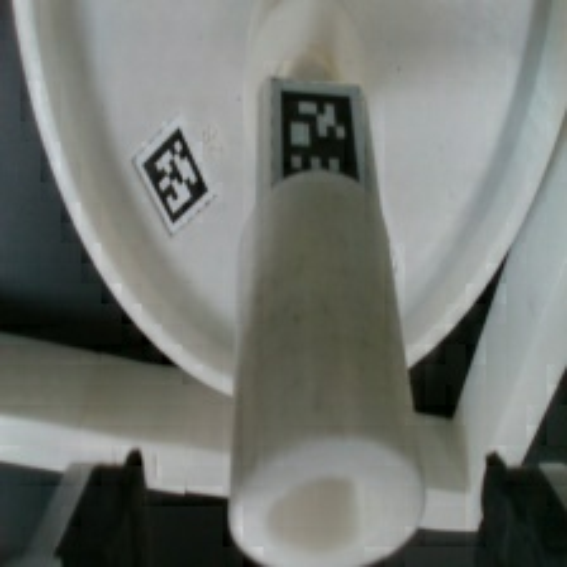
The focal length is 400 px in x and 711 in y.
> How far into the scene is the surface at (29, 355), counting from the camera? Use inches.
7.5 in
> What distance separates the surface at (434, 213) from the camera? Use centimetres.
18.7 cm
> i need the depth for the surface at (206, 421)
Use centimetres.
20.3 cm
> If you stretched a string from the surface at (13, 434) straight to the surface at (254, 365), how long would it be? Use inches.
6.3 in
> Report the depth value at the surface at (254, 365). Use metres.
0.082 m
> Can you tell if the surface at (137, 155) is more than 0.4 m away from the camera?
no
